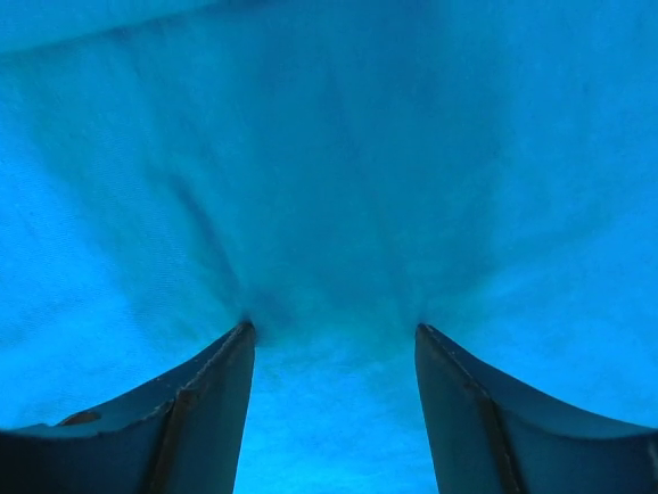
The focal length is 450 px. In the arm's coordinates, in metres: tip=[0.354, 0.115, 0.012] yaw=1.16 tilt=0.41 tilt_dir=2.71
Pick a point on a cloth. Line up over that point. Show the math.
Cloth: at (342, 173)
Going straight down, the gripper lands at: (332, 331)
Gap right in the picture ≈ 0.003 m
Gap up in the picture ≈ 0.054 m
Picture right, in the arm's axes = (cos(yaw), sin(yaw)) = (cos(1.16), sin(1.16)) = (0.399, 0.917)
Picture up, in the arm's axes = (-sin(yaw), cos(yaw)) = (-0.917, 0.399)
Move = gap right * picture right + gap up * picture up = 0.003 * (0.399, 0.917) + 0.054 * (-0.917, 0.399) = (-0.048, 0.024) m
New position = tip + move = (0.354, 0.115) + (-0.048, 0.024) = (0.306, 0.139) m
Length of the move = sqrt((-0.048)^2 + 0.024^2) = 0.054 m
Lined up before moving (within 0.02 m)? 0.054 >= 0.02, so no
